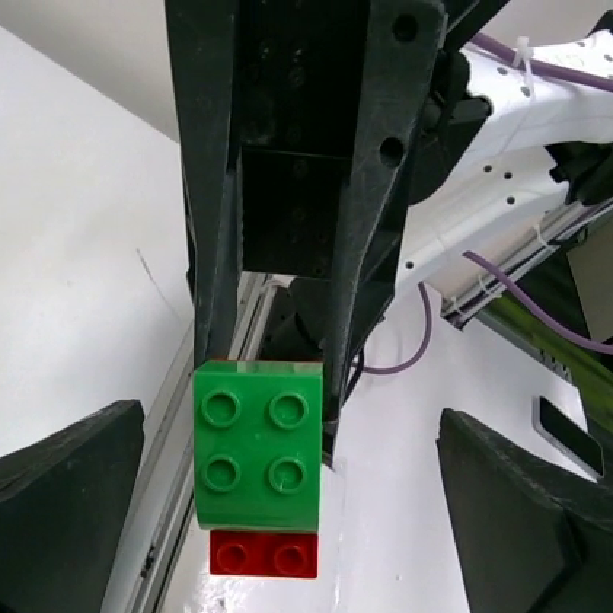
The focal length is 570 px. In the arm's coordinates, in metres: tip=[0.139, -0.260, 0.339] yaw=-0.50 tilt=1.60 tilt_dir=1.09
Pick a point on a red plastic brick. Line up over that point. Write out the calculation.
Red plastic brick: at (238, 552)
Going straight down, the gripper lands at: (286, 418)
Gap right in the image: about 0.007 m (measured parallel to the ground, though from here the point appears left of the landing spot)
Gap up in the image: about -0.021 m
Image right, in the arm's axes = (cos(yaw), sin(yaw)) = (cos(-0.50), sin(-0.50)) = (0.878, -0.479)
Image up, in the arm's axes = (-sin(yaw), cos(yaw)) = (0.479, 0.878)
Move = gap right * image right + gap up * image up = 0.007 * (0.878, -0.479) + (-0.021) * (0.479, 0.878) = (-0.004, -0.022) m
Goal = tip + move = (0.139, -0.260) + (-0.004, -0.022) = (0.135, -0.282) m
Distance to move = sqrt((-0.004)^2 + (-0.022)^2) = 0.022 m
Lined up before the move (within 0.02 m)? 0.022 >= 0.02, so no
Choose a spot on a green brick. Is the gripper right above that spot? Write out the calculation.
Green brick: at (256, 408)
Going straight down, the gripper lands at: (286, 418)
Gap right in the image: about -0.011 m
Gap up in the image: about -0.004 m
Image right, in the arm's axes = (cos(yaw), sin(yaw)) = (cos(-0.50), sin(-0.50)) = (0.878, -0.479)
Image up, in the arm's axes = (-sin(yaw), cos(yaw)) = (0.479, 0.878)
Move = gap right * image right + gap up * image up = -0.011 * (0.878, -0.479) + (-0.004) * (0.479, 0.878) = (-0.012, 0.002) m
Goal = tip + move = (0.139, -0.260) + (-0.012, 0.002) = (0.127, -0.258) m
Distance to move = sqrt((-0.012)^2 + 0.002^2) = 0.012 m
Lined up (within 0.02 m)? 0.012 < 0.02, so yes
